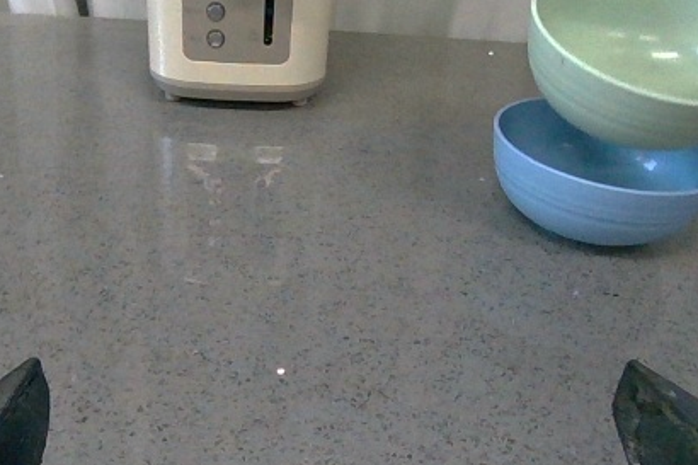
The blue bowl at (600, 193), relative to the gripper: left side or right side?
right
I need the distance between the fingertips and the green bowl at (620, 34).
42.9 cm
What's the approach distance from the fingertips to the blue bowl at (600, 193)?
25.0 cm
